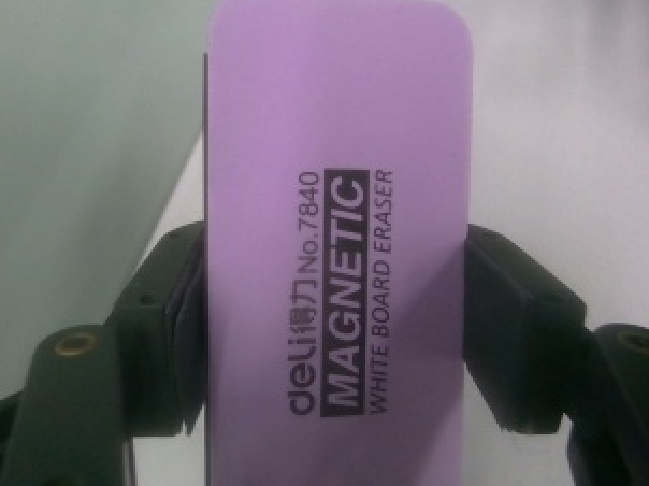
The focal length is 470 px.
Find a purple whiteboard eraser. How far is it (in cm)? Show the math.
Location: (338, 69)
Endpoints: (207, 237), (463, 237)
Span in pixels = 463 - 207 = 256 px
True span ≈ 4.6 cm
Depth = focal length × true span / span in pixels = 470 × 4.6 / 256 = 8.4 cm
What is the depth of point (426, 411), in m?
0.085
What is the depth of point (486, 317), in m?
0.079
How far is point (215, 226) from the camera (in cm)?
8.1
